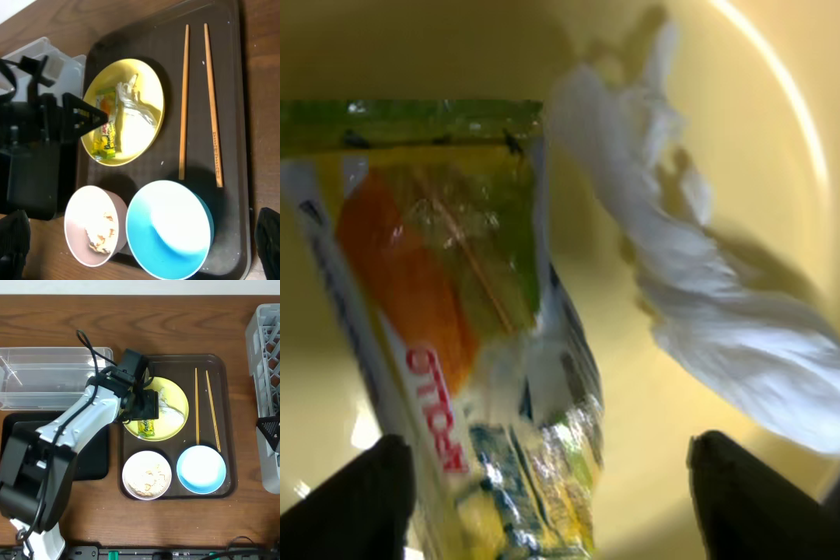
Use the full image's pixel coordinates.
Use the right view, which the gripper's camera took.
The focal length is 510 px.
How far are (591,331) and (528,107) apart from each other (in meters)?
0.060

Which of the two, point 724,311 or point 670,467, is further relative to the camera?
point 670,467

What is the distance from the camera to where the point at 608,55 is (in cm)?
11.7

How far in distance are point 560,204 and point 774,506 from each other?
0.261 ft

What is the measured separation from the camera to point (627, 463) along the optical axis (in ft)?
0.486

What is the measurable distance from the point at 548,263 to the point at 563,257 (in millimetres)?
16

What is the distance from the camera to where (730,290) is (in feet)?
0.392

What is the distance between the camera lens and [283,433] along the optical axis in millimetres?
111

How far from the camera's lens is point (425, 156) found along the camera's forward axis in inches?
3.95

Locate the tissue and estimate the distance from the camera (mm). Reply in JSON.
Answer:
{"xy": [729, 325], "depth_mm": 119}

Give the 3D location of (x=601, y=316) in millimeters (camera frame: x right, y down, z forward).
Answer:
(11, 10, 135)

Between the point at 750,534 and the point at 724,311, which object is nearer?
the point at 750,534

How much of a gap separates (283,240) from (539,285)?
0.177 ft

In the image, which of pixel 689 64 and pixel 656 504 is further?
pixel 656 504

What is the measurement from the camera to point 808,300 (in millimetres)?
153

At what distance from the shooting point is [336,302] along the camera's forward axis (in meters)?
0.100

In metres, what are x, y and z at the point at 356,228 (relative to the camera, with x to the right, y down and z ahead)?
(-0.040, -0.010, 0.099)

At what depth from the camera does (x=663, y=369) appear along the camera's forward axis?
146 mm
